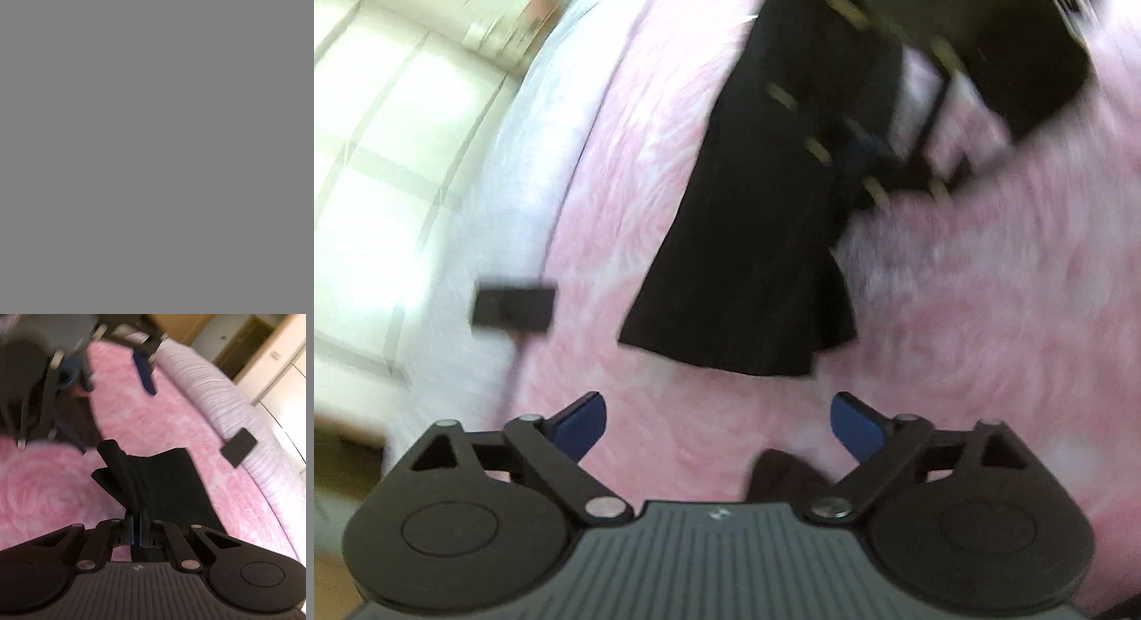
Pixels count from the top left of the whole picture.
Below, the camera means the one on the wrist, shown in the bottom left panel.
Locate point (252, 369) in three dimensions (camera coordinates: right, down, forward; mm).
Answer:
(1073, -1034, 1453)

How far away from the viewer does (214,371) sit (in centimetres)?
72.0

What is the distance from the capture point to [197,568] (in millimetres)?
54

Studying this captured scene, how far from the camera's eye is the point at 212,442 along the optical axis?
49.3 cm

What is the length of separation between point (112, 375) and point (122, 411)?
0.164 m

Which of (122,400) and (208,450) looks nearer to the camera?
(122,400)

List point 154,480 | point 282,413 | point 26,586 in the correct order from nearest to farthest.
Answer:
point 26,586 → point 154,480 → point 282,413

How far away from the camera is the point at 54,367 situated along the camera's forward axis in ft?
0.337

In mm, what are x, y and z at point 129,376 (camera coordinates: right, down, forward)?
(-64, -263, 464)

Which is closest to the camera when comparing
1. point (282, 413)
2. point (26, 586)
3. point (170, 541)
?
point (26, 586)

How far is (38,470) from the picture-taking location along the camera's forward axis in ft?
0.506

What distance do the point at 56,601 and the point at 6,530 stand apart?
0.376 feet

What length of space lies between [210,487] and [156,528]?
0.259 meters

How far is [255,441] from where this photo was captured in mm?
529

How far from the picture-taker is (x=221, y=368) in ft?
9.693

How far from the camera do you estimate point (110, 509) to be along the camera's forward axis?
7.13 inches

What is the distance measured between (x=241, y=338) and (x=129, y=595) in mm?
3861

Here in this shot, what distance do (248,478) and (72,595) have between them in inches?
22.58

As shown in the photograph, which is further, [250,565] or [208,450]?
[208,450]

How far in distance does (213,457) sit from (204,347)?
333.1 cm

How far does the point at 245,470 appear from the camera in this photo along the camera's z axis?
535 millimetres

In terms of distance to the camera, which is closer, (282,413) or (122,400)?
(122,400)

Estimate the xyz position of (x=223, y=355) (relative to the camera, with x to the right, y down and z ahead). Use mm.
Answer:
(1369, -2084, 2642)
